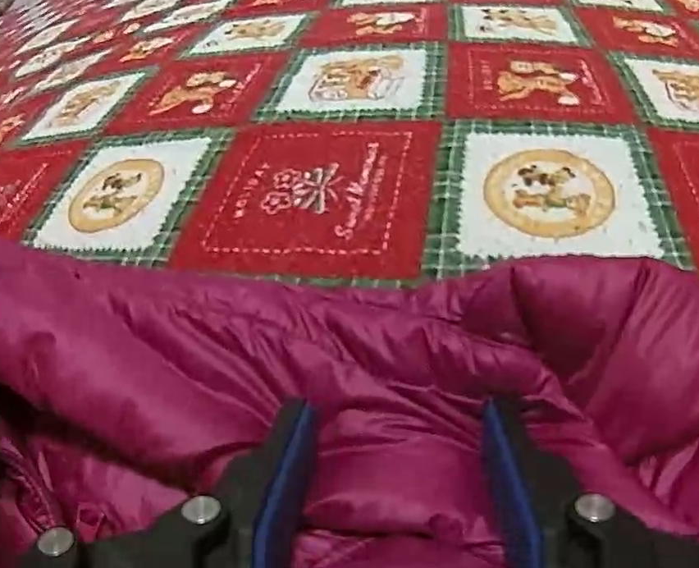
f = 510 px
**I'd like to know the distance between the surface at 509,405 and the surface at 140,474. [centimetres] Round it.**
Looks like 9 cm.

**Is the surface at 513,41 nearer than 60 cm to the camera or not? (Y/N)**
Y

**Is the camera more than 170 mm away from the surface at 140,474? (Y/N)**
N

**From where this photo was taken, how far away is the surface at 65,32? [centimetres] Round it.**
Around 56 cm.

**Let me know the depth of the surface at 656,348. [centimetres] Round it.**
The surface at 656,348 sits about 10 cm away.

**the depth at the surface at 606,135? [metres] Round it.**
0.19 m from the camera.

